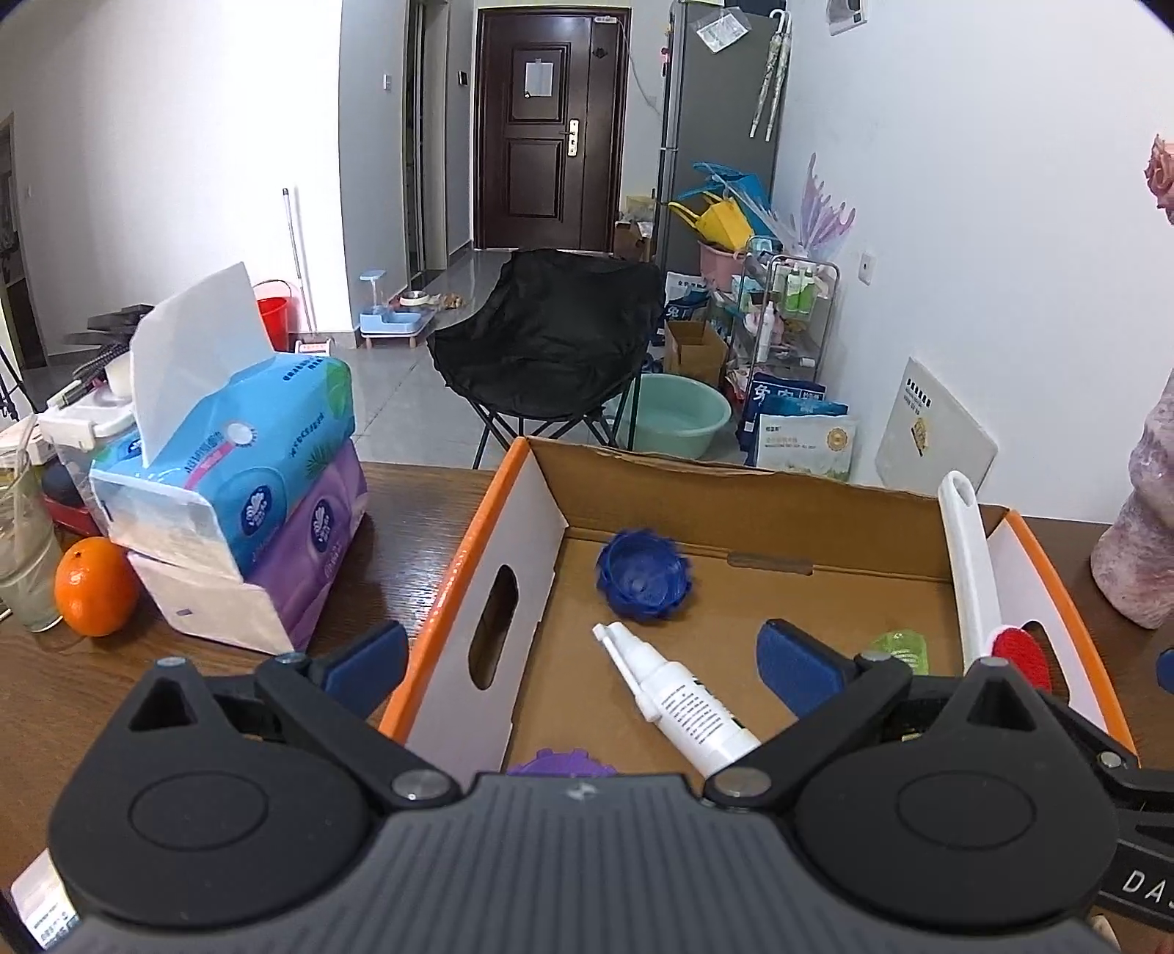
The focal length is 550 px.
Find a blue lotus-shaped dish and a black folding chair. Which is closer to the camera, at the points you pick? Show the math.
Blue lotus-shaped dish: at (644, 579), depth ≈ 29.9 cm
Black folding chair: at (543, 338), depth ≈ 147.9 cm
Compare the depths: 29.9 < 147.9
Closer to the camera: blue lotus-shaped dish
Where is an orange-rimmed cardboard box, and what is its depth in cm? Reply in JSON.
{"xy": [469, 557], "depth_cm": 23.2}
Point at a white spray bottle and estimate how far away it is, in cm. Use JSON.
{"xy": [676, 696], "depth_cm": 22.3}
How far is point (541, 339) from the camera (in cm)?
147.9
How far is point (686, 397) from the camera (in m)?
1.834
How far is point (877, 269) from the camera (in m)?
1.322
